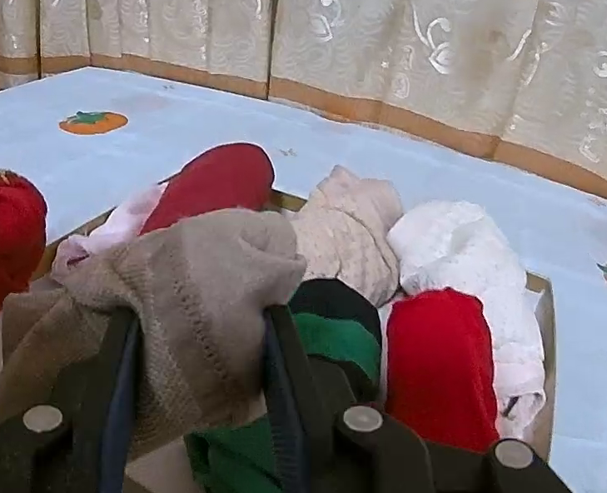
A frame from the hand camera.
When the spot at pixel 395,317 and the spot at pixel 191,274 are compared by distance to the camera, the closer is the spot at pixel 191,274.
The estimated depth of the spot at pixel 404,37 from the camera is 0.57 metres.
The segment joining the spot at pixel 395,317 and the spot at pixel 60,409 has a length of 0.20 metres.
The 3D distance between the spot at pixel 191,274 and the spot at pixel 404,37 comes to 0.55 metres.
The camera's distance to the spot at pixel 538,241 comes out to 0.45 metres.
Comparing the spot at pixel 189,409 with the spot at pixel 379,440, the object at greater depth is the spot at pixel 189,409.
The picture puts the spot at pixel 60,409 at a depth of 0.08 metres.
